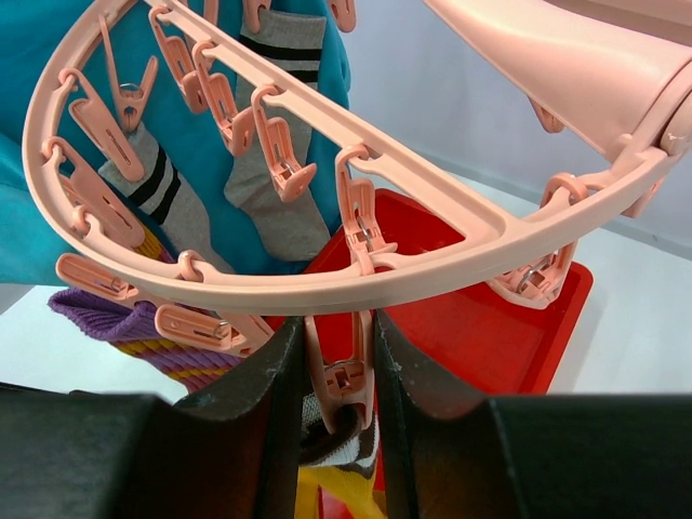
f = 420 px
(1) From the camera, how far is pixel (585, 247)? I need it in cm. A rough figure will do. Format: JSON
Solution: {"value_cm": 57}
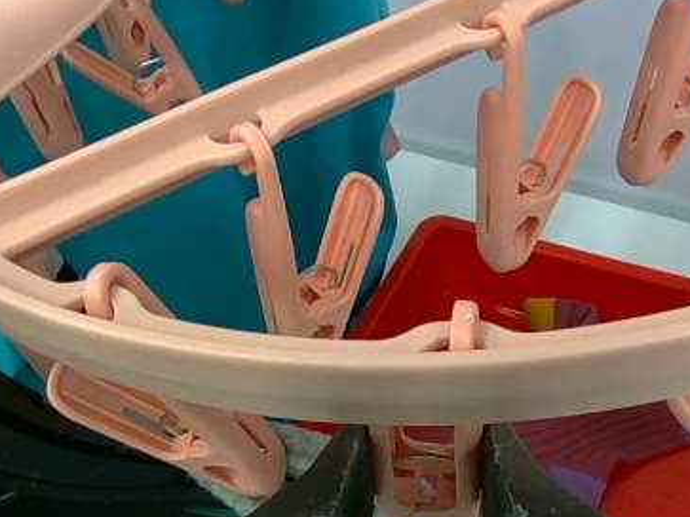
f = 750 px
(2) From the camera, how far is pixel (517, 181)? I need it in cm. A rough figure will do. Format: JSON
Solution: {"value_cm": 18}
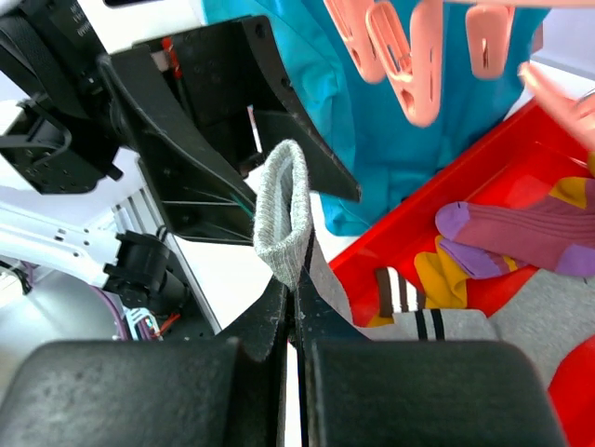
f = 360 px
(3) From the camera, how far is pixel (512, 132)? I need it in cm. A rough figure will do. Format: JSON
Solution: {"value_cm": 49}
